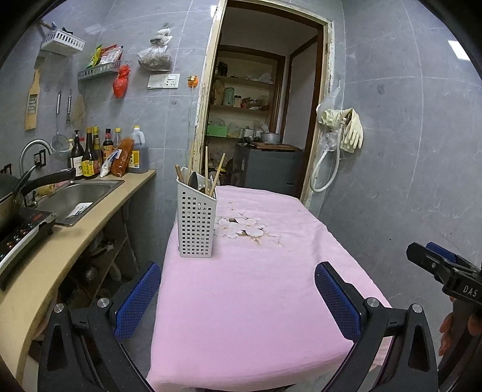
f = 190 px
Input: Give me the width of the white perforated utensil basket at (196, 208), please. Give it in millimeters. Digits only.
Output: 72
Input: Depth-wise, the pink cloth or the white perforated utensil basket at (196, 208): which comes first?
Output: pink cloth
